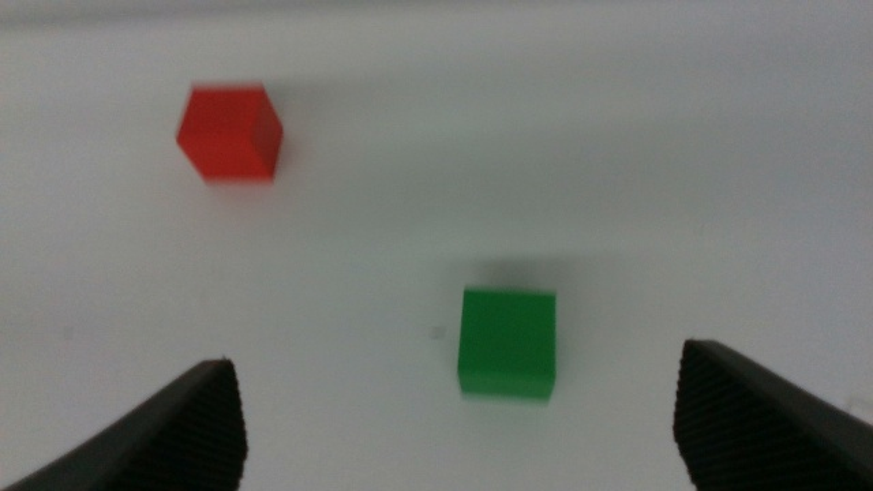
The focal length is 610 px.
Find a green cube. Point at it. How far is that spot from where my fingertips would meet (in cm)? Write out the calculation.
Where the fingertips would meet: at (465, 415), depth ≈ 11.9 cm
Green cube: at (508, 340), depth ≈ 30.6 cm
Forward = object depth - fingertip depth = 30.6 - 11.9 = 18.7 cm
Right of the fingertips ≈ 3.3 cm
Down from the fingertips ≈ 1.3 cm
Straight-line distance = √(forward² + right² + down²) = √(18.7² + 3.3² + 1.3²) = 19.0 cm
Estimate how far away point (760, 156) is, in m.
0.41
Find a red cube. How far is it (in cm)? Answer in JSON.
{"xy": [229, 132], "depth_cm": 39.0}
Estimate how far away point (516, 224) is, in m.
0.40
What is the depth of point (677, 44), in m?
0.46
